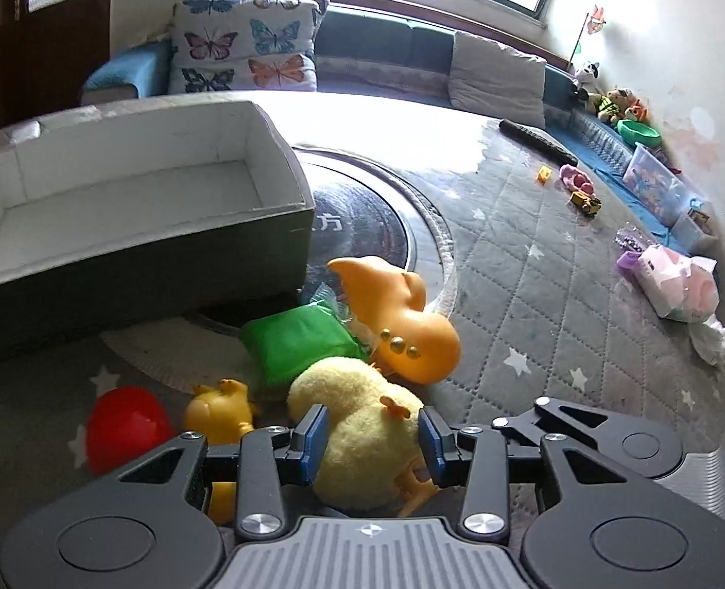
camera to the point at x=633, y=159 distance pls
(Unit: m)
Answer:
1.530 m
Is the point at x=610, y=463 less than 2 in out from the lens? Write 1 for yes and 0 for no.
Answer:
0
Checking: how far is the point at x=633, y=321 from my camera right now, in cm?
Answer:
33.0 cm
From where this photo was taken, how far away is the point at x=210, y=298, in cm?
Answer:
22.9 cm
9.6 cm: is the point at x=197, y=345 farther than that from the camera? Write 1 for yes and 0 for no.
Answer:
1
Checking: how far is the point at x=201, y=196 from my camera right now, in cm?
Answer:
30.9 cm
